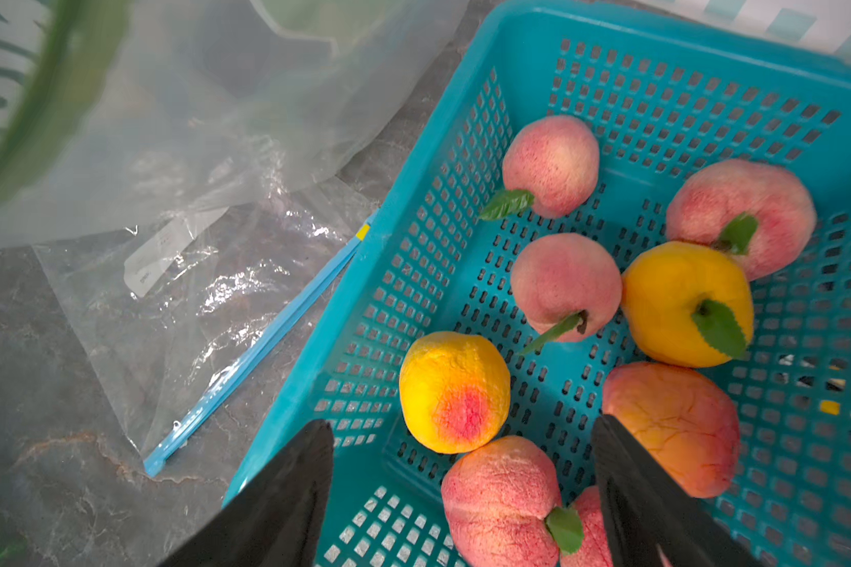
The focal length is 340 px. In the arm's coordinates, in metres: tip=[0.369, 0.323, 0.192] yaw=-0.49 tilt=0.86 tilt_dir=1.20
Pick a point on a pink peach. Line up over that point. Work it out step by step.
Pink peach: pixel (735, 186)
Where the gripper would land: (488, 423)
Error right in the image: about 0.158 m
Error up in the image: about 0.129 m
Image right, in the arm's axes = (cos(yaw), sin(yaw)) = (cos(-0.49), sin(-0.49)) = (0.882, -0.471)
Image up, in the arm's axes = (-sin(yaw), cos(yaw)) = (0.471, 0.882)
Move = error right * image right + error up * image up = 0.158 * (0.882, -0.471) + 0.129 * (0.471, 0.882) = (0.200, 0.039) m
Goal = tip + move = (0.369, 0.323) + (0.200, 0.039) = (0.569, 0.362) m
Distance to move = sqrt(0.200^2 + 0.039^2) = 0.204 m
Lined up before the move (within 0.02 m)? 0.204 >= 0.02, so no
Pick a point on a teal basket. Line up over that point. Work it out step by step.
Teal basket: pixel (842, 386)
Where the gripper would land: (488, 423)
Error right in the image: about 0.179 m
Error up in the image: about 0.019 m
Image right, in the arm's axes = (cos(yaw), sin(yaw)) = (cos(-0.49), sin(-0.49)) = (0.882, -0.471)
Image up, in the arm's axes = (-sin(yaw), cos(yaw)) = (0.471, 0.882)
Move = error right * image right + error up * image up = 0.179 * (0.882, -0.471) + 0.019 * (0.471, 0.882) = (0.167, -0.068) m
Goal = tip + move = (0.369, 0.323) + (0.167, -0.068) = (0.536, 0.255) m
Distance to move = sqrt(0.167^2 + (-0.068)^2) = 0.180 m
Lined up before the move (within 0.02 m)? 0.180 >= 0.02, so no
